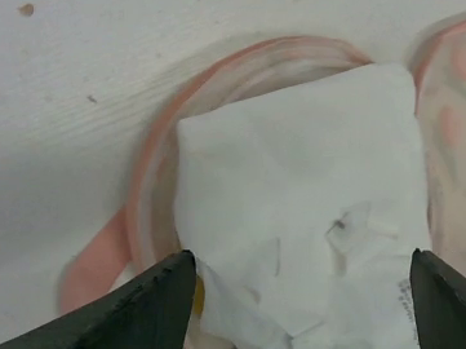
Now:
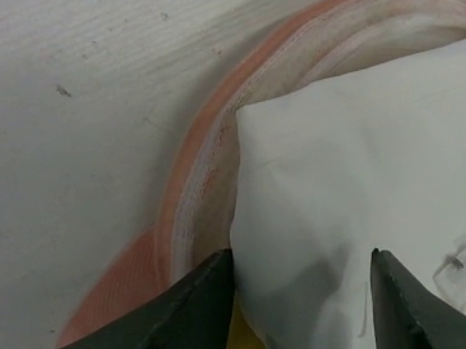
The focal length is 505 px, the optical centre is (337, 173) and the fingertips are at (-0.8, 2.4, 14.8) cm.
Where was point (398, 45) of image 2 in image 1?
[289, 79]
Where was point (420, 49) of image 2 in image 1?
[302, 81]
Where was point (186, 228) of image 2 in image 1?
[147, 199]
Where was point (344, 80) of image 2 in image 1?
[247, 103]
